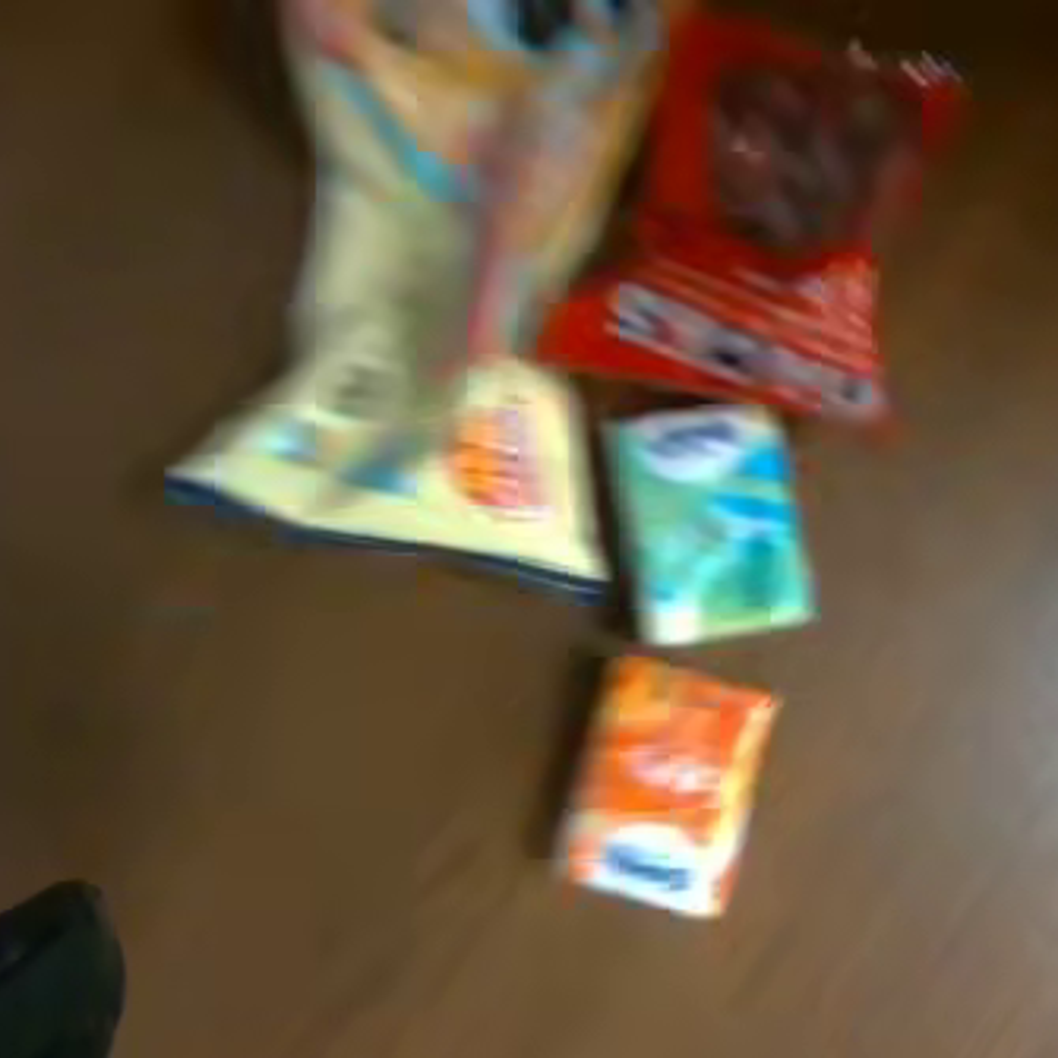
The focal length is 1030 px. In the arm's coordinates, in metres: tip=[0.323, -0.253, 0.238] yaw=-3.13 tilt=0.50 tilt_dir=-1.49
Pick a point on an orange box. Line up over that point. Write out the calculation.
Orange box: pixel (671, 784)
Going straight down, the gripper lands at: (637, 723)
Error right in the picture ≈ 0.011 m
Error up in the picture ≈ -0.020 m
Picture right, in the arm's axes = (cos(yaw), sin(yaw)) = (cos(-3.13), sin(-3.13)) = (-1.000, -0.012)
Picture up, in the arm's axes = (-sin(yaw), cos(yaw)) = (0.012, -1.000)
Move = error right * picture right + error up * picture up = 0.011 * (-1.000, -0.012) + (-0.020) * (0.012, -1.000) = (-0.011, 0.020) m
Target = tip + move = (0.323, -0.253) + (-0.011, 0.020) = (0.312, -0.233) m
Distance to move = sqrt((-0.011)^2 + 0.020^2) = 0.023 m
Already lined up (within 0.02 m)? 0.023 >= 0.02, so no
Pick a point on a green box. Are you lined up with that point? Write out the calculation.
Green box: pixel (709, 519)
Going straight down, the gripper lands at: (637, 723)
Error right in the picture ≈ 0.023 m
Error up in the picture ≈ 0.066 m
Picture right, in the arm's axes = (cos(yaw), sin(yaw)) = (cos(-3.13), sin(-3.13)) = (-1.000, -0.012)
Picture up, in the arm's axes = (-sin(yaw), cos(yaw)) = (0.012, -1.000)
Move = error right * picture right + error up * picture up = 0.023 * (-1.000, -0.012) + 0.066 * (0.012, -1.000) = (-0.022, -0.066) m
Target = tip + move = (0.323, -0.253) + (-0.022, -0.066) = (0.301, -0.319) m
Distance to move = sqrt((-0.022)^2 + (-0.066)^2) = 0.070 m
Lined up (within 0.02 m)? 0.070 >= 0.02, so no
